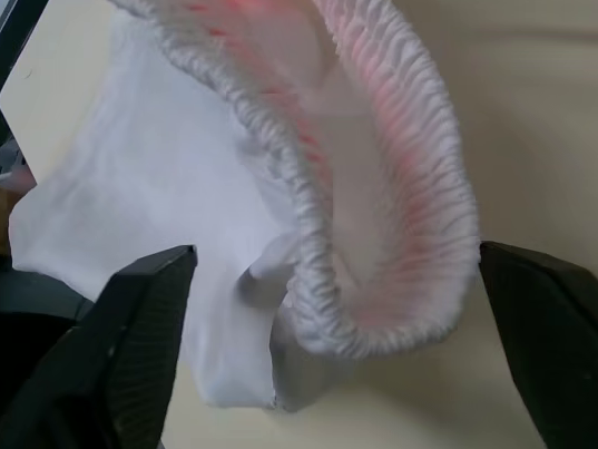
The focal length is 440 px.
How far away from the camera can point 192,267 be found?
9.2 cm

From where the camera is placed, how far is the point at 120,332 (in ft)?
0.206

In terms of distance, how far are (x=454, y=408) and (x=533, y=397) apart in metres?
0.035

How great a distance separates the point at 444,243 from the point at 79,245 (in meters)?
0.210

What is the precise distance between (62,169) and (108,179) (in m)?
0.049

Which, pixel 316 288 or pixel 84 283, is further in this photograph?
pixel 84 283

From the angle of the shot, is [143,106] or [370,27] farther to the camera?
[143,106]

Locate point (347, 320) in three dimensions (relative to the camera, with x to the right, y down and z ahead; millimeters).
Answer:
(8, 15, 71)

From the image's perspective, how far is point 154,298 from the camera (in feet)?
0.241

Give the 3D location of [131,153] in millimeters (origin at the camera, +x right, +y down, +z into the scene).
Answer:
(-92, -39, 237)

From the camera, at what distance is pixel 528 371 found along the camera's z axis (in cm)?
7.7

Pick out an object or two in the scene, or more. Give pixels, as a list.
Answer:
- shorts (275, 206)

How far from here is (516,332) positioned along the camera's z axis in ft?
0.266

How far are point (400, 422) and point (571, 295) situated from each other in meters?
0.062

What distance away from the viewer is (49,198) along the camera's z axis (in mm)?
263

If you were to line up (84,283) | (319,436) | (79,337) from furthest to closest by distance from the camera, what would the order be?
(84,283), (319,436), (79,337)

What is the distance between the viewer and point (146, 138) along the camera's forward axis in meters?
0.233

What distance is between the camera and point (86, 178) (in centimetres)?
25.2
